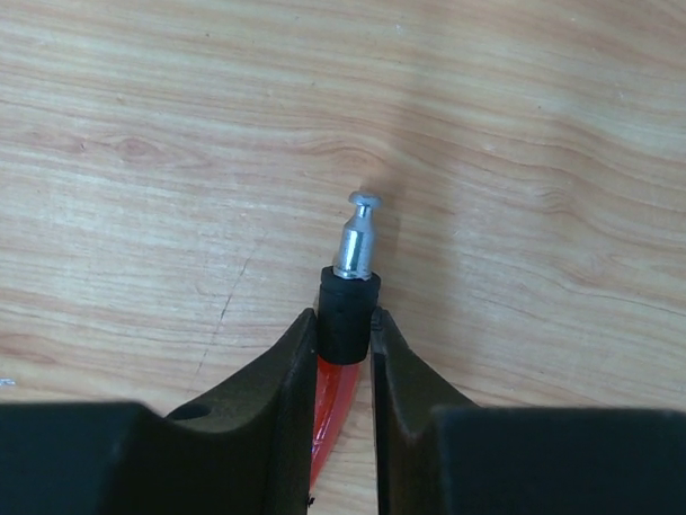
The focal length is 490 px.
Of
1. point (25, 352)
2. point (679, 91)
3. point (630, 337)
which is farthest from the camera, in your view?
point (25, 352)

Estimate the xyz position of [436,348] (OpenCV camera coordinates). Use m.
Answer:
(0.030, 0.029, 0.153)

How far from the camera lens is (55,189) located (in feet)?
0.495

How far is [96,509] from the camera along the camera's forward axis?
31mm

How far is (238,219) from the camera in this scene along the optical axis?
14.7 centimetres

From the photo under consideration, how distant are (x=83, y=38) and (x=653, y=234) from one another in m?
0.170

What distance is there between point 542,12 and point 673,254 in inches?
3.08

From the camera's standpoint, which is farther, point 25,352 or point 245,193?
point 25,352

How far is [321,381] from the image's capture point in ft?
0.494

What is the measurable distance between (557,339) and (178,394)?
0.127 meters

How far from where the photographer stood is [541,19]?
0.401 feet

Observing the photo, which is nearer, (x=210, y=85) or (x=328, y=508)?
(x=210, y=85)

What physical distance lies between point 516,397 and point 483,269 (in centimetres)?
4.6

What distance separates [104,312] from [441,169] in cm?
11.7

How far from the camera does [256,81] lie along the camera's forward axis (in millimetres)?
135

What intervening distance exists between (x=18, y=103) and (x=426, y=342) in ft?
0.460

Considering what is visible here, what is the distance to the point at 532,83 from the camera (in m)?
0.127

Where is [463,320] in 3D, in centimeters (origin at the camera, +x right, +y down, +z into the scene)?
(3.8, 2.0, 14.9)

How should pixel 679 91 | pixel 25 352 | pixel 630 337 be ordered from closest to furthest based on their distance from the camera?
pixel 679 91
pixel 630 337
pixel 25 352

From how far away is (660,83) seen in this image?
123 mm

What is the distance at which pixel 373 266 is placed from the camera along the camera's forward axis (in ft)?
0.483

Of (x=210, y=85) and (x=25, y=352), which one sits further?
(x=25, y=352)

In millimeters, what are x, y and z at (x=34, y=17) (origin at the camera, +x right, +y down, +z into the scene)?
(-84, -66, 136)
